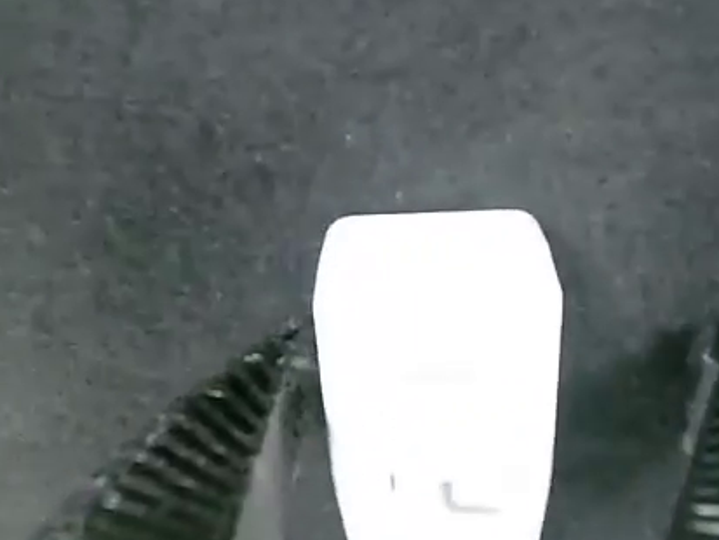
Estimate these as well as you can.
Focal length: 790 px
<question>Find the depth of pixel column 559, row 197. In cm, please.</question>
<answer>12</answer>
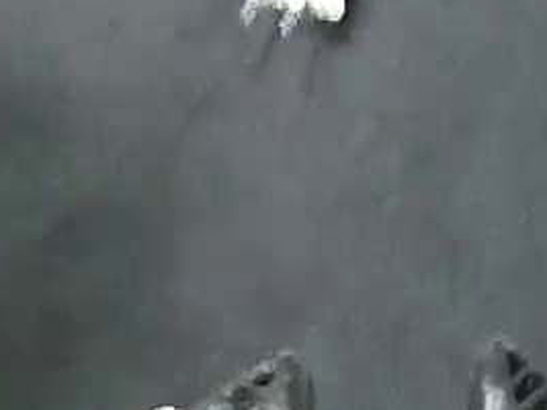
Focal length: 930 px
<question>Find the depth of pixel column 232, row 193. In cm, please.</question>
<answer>24</answer>
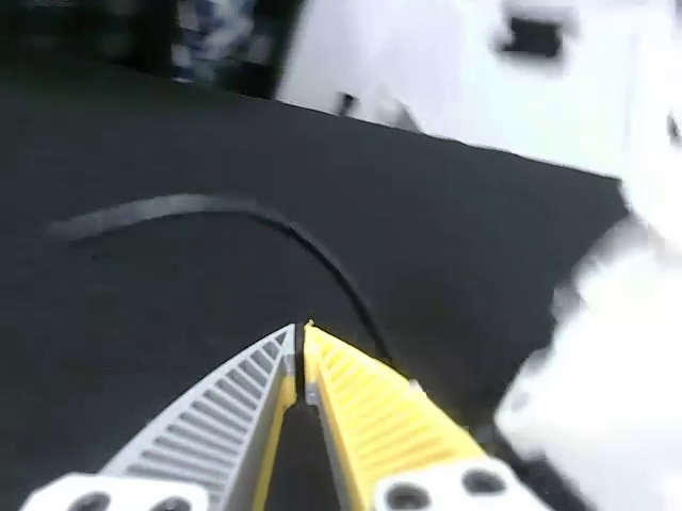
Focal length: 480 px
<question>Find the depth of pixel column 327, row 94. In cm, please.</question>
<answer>166</answer>
